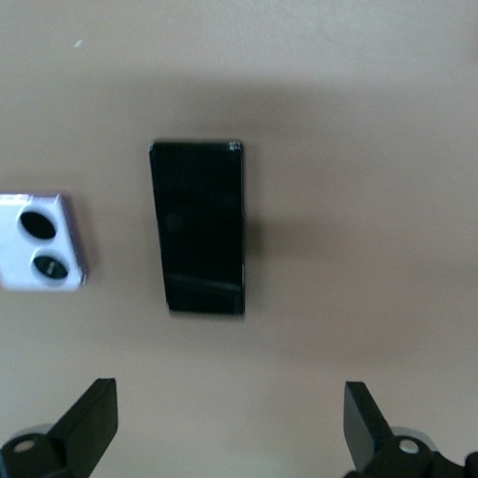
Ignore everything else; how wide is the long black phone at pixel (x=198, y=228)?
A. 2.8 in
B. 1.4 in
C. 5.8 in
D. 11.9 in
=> A
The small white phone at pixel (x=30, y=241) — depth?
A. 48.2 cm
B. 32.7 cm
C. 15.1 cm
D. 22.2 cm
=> B
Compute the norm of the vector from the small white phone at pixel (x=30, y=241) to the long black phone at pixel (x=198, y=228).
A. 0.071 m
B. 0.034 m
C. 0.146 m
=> C
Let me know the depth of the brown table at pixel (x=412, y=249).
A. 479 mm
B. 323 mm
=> B
